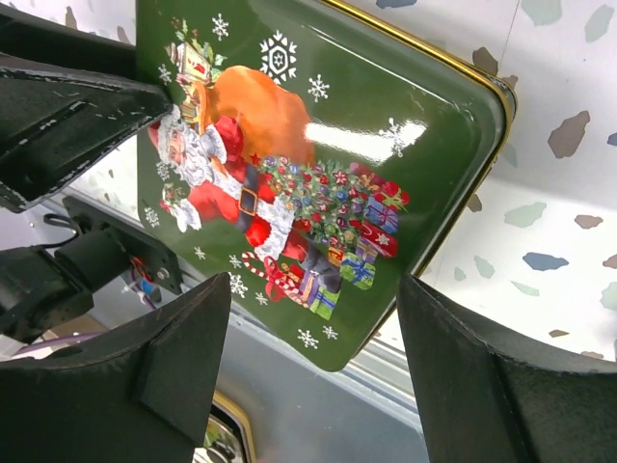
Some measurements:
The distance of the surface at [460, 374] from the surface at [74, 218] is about 52.8 centimetres.
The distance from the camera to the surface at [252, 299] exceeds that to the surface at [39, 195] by 5.1 centimetres.
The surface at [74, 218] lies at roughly 48.3 centimetres from the camera.
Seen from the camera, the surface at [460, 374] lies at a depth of 8.5 centimetres.
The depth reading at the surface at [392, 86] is 12.2 centimetres.
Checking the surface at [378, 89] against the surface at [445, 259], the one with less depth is the surface at [378, 89].
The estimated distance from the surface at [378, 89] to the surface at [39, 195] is 16.2 centimetres.
